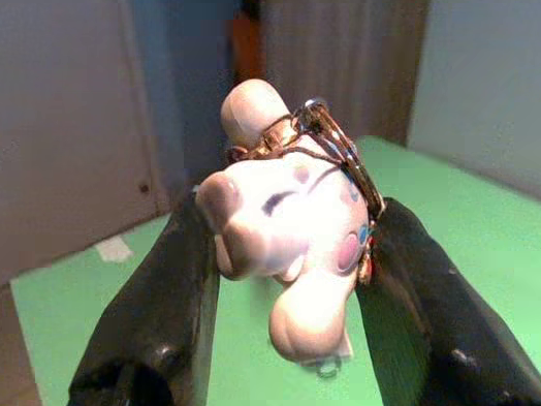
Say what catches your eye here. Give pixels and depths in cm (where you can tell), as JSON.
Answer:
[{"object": "dark metal key ring", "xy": [332, 138]}, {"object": "white pig-shaped keychain charm", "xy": [286, 222], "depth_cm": 7.8}]

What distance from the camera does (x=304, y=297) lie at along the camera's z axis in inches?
3.02

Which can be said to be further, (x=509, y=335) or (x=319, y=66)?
(x=319, y=66)

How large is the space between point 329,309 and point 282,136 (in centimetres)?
3.6

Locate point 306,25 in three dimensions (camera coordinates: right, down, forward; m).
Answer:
(0.078, -0.393, 0.915)

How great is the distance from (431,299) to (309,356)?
2.4 cm

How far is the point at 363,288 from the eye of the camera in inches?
3.49

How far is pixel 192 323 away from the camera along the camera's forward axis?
0.062 metres

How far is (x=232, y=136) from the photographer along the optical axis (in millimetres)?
94

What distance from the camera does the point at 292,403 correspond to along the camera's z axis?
0.343m

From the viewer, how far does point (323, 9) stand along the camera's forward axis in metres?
0.870

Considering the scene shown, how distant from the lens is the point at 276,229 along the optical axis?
3.02 inches

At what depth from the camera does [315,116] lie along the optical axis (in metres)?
0.088

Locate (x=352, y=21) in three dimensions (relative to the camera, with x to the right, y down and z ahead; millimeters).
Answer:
(165, -367, 839)

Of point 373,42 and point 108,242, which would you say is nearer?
point 108,242

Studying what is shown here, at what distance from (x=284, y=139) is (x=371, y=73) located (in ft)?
2.744

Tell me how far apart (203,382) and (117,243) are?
0.481 m

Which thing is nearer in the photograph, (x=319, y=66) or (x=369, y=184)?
(x=369, y=184)
